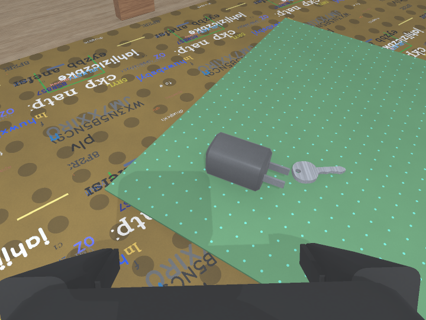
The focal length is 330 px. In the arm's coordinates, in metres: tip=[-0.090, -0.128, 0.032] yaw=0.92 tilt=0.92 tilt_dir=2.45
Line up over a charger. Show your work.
Charger: at (242, 162)
Going straight down, the gripper lands at: (206, 300)
Offset right in the picture ≈ 0.024 m
Offset up in the picture ≈ 0.080 m
Picture right, in the arm's axes = (cos(yaw), sin(yaw)) = (cos(0.92), sin(0.92)) = (0.606, 0.796)
Picture up, in the arm's axes = (-sin(yaw), cos(yaw)) = (-0.796, 0.606)
Move = offset right * picture right + offset up * picture up = 0.024 * (0.606, 0.796) + 0.080 * (-0.796, 0.606) = (-0.049, 0.068) m
New position = tip + move = (-0.090, -0.128) + (-0.049, 0.068) = (-0.139, -0.060) m
Distance to move = sqrt((-0.049)^2 + 0.068^2) = 0.084 m
Already lined up (within 0.02 m)? 0.084 >= 0.02, so no
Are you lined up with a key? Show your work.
Key: at (312, 171)
Going straight down, the gripper lands at: (206, 300)
Offset right in the picture ≈ 0.081 m
Offset up in the picture ≈ 0.090 m
Picture right, in the arm's axes = (cos(yaw), sin(yaw)) = (cos(0.92), sin(0.92)) = (0.606, 0.796)
Picture up, in the arm's axes = (-sin(yaw), cos(yaw)) = (-0.796, 0.606)
Move = offset right * picture right + offset up * picture up = 0.081 * (0.606, 0.796) + 0.090 * (-0.796, 0.606) = (-0.023, 0.119) m
New position = tip + move = (-0.090, -0.128) + (-0.023, 0.119) = (-0.113, -0.009) m
Distance to move = sqrt((-0.023)^2 + 0.119^2) = 0.121 m
Lined up (within 0.02 m)? 0.121 >= 0.02, so no
